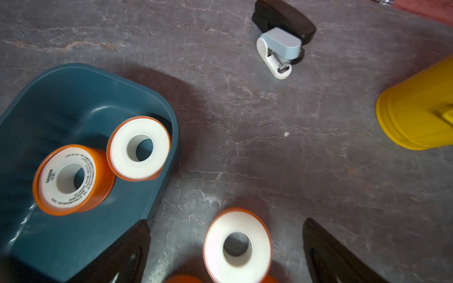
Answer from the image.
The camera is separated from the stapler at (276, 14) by 22.2 cm.
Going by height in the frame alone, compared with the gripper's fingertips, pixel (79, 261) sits lower.
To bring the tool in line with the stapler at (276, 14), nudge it right.
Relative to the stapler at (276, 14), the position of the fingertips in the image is lower.
